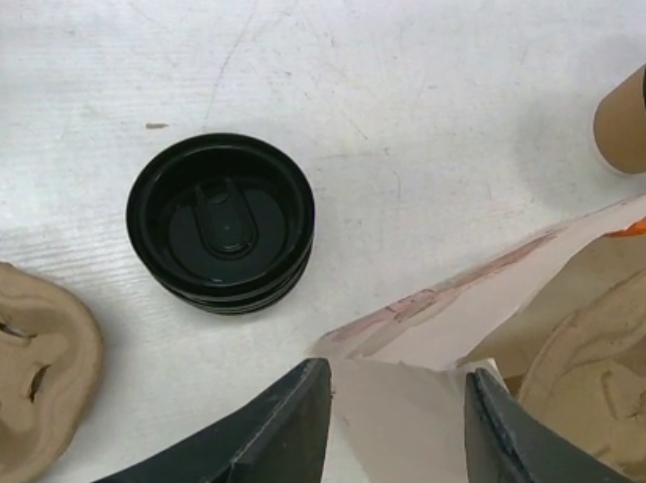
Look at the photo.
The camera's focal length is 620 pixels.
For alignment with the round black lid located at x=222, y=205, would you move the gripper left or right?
left
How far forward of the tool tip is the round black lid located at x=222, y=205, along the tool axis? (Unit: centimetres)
15.9 cm
